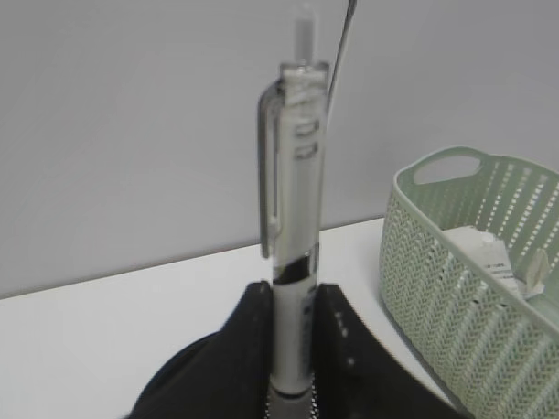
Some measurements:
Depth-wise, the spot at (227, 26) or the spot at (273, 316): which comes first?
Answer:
The spot at (273, 316).
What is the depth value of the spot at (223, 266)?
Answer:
Approximately 313 millimetres.
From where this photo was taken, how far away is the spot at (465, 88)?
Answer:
Approximately 361 millimetres.
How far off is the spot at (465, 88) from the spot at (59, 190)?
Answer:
Approximately 305 millimetres.
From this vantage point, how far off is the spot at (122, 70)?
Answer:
Approximately 228 millimetres.
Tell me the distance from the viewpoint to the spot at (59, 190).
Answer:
Approximately 250 millimetres.
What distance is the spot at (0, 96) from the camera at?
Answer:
Approximately 209 millimetres.
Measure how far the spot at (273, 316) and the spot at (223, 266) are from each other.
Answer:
Approximately 213 millimetres.
